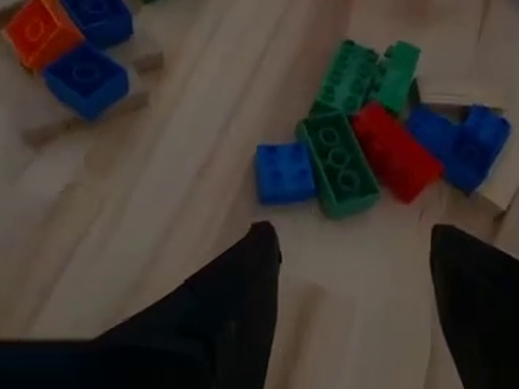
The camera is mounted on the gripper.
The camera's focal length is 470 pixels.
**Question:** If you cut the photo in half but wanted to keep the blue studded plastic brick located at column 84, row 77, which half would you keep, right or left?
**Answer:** left

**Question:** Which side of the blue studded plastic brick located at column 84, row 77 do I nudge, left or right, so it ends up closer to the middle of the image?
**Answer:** left

